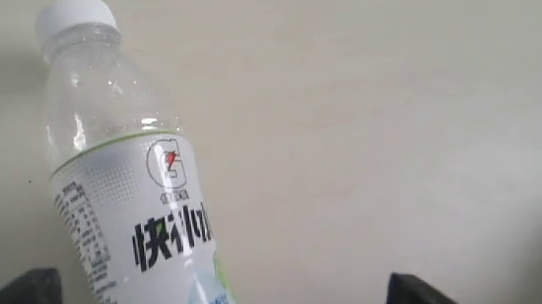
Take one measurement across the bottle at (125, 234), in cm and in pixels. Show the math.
Actual size ≈ 5.8 cm
Edge pixels: (78, 252), (205, 205)
Size in pixels = √((205 - 78)² + (252 - 205)²) = 135 px
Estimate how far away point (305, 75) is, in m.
0.33
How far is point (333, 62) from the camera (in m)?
0.33
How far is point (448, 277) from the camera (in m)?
0.30
